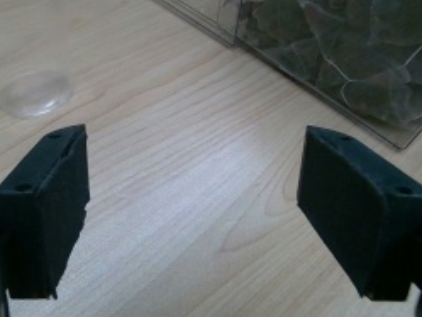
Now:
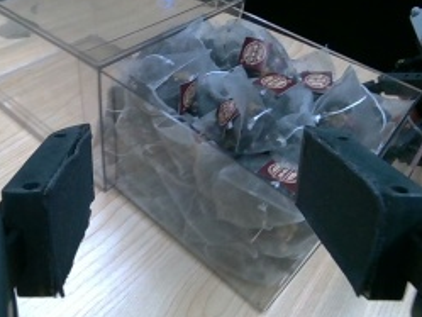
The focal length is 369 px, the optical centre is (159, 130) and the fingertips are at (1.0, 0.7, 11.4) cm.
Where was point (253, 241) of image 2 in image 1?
[407, 64]
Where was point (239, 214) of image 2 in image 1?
[399, 29]
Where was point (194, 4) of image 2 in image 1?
out of view
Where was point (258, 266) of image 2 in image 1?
[403, 100]
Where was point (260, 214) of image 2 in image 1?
out of view
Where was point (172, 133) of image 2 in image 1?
out of view
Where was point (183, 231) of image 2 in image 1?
[318, 75]
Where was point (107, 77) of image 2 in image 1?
out of view
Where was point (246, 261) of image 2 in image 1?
[393, 92]
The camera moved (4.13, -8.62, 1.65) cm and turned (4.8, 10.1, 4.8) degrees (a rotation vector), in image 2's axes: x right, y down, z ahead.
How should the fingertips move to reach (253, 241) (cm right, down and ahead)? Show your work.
Match in image 1: (407, 64)
Lens distortion: small
Corrected for the turn = (407, 64) rotated by (-4.8, -10.1, -4.8) degrees = (315, 84)
Parallax in y = 84 - 241 = -157 px
Pixels from centre = 84 - 130 = -46 px
Depth = (focal length * move down - pixels from centre * move ahead) / parallax = (369 * (-8.62) - (-46) * 1.65) / (-157) = (-3180.78 - (-75.9)) / (-157) = -3104.88 / (-157) = 19.8 cm
Right of the camera = (x - centre x) * depth / focal length = (253 - 159) * 19.8 / 369 = 5.0 cm
Down from the camera = (y - centre y) * depth / focal length = (241 - 130) * 19.8 / 369 = 6.0 cm
Offset = (right, down, depth) - fingertips = (5.0, 6.0, 19.8) - (1.0, 0.7, 11.4) = (4.0, 5.3, 8.4) cm
Would the fingertips close on that exact spot? no
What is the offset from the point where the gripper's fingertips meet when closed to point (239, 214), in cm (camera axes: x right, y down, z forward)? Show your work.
Match in image 1: (399, 29)
Lens distortion: small
Corrected for the turn = (399, 29) rotated by (-4.8, -10.1, -4.8) degrees = (305, 54)
Parallax in y = 54 - 214 = -160 px
Pixels from centre = 54 - 130 = -76 px
Depth = (focal length * move down - pixels from centre * move ahead) / parallax = (369 * (-8.62) - (-76) * 1.65) / (-160) = (-3180.78 - (-125.4)) / (-160) = -3055.38 / (-160) = 19.1 cm
Right of the camera = (x - centre x) * depth / focal length = (239 - 159) * 19.1 / 369 = 4.1 cm
Down from the camera = (y - centre y) * depth / focal length = (214 - 130) * 19.1 / 369 = 4.3 cm
Offset = (right, down, depth) - fingertips = (4.1, 4.3, 19.1) - (1.0, 0.7, 11.4) = (3.1, 3.6, 7.7) cm
Would the fingertips close on that exact spot? no
